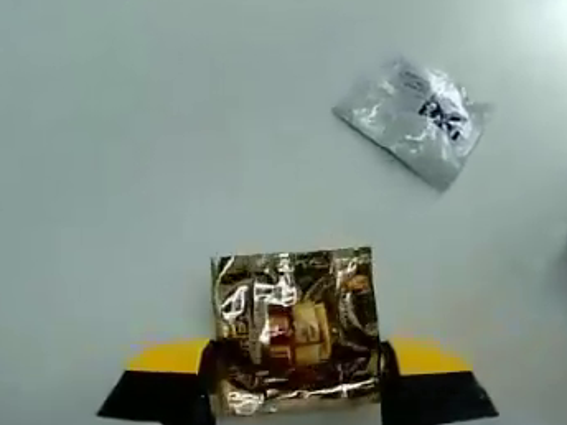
What's the camera depth reading for the white table at (140, 88)? Measure in cm. Leave out the unit. 16.9
Out of the crinkled gold foil packet at (295, 331) and the point at (150, 193), which one is the farther away? point at (150, 193)
What distance separates the silver sachet at (409, 121) from the camera? Measure in cm. Leave out the unit. 15.1
Let me know the depth of the point at (543, 415). Measure in cm. Leave out the unit. 10.6
How far off is the point at (180, 23) from whoever took this picture? Measure in cm. Leave out the unit. 18.3
camera to the point at (426, 88) distance pls
Measure in cm. Leave out the unit. 15.7
Work out which of the point at (206, 228) and the point at (473, 396) is closer to the camera. point at (473, 396)
Let me know the depth of the point at (25, 15). Measure in cm. Leave out the unit. 21.0
